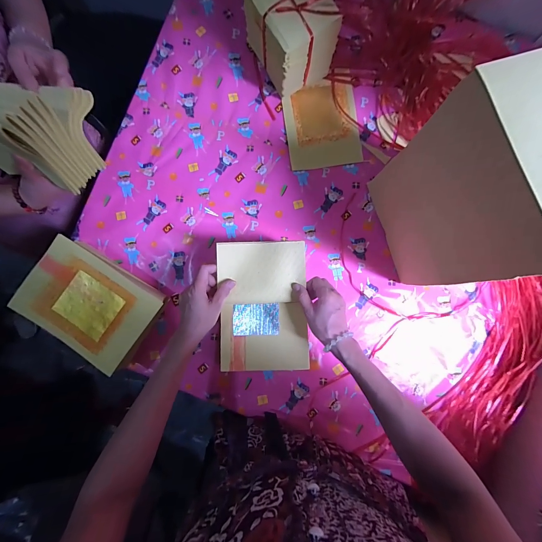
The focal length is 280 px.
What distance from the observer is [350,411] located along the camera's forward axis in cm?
57.8

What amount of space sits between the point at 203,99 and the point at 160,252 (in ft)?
1.17

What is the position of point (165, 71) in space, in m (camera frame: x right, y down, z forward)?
(-0.234, -0.445, 0.622)

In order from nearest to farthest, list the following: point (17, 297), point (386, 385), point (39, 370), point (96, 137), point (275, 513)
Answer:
point (275, 513) → point (386, 385) → point (17, 297) → point (96, 137) → point (39, 370)

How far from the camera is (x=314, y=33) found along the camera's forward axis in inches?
19.90

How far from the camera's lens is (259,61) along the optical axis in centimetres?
62.0

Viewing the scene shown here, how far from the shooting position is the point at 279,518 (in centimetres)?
25.1

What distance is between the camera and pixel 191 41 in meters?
0.62

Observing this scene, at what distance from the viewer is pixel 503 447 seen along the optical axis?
0.52 m

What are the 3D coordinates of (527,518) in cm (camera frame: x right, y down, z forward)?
(42.0, 40.4, 45.6)

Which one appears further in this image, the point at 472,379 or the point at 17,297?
the point at 472,379

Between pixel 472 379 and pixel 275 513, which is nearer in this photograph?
pixel 275 513

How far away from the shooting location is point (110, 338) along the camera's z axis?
0.51m

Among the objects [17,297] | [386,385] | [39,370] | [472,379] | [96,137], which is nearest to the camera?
[386,385]

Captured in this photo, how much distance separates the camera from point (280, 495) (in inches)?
11.17

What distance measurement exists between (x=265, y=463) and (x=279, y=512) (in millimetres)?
100

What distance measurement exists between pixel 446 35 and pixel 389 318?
0.64 m

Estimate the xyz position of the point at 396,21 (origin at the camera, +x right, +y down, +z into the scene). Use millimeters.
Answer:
(270, -537, 600)

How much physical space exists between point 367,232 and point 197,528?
55.0cm

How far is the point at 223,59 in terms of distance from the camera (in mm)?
625

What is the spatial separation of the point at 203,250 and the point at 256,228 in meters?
0.13

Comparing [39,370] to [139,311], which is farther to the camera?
[39,370]

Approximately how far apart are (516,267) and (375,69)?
0.53m
